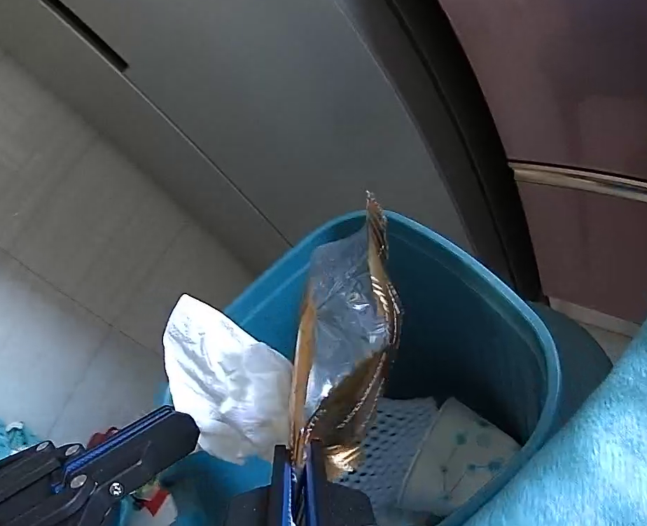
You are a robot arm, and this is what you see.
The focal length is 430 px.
Input: Estimate how far from the lens the patterned paper cup seen at column 463, row 456 is. (Unit: m) No need to be exact.
Output: 0.26 m
Input: Which is farther from the spot the photo was taken from, point column 373, row 120 or point column 586, row 504?
Output: Point column 373, row 120
Input: In this picture, how far from the camera is point column 413, row 386 in m? No need to be exact.
Output: 0.33 m
Input: Which is closest to the camera between point column 272, row 39 and point column 634, row 376?
Output: Point column 634, row 376
Input: Is point column 347, row 40 more in the foreground than point column 191, row 14?
Output: Yes
